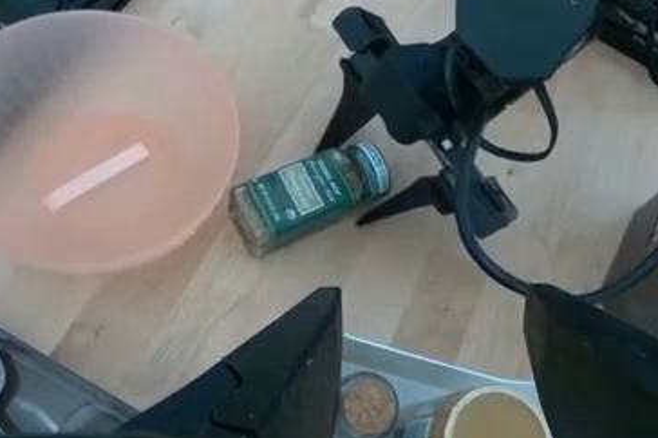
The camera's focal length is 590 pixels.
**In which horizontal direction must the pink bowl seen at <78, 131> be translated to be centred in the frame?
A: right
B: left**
A

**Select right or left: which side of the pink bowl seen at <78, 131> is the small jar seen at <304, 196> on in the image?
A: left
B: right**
B

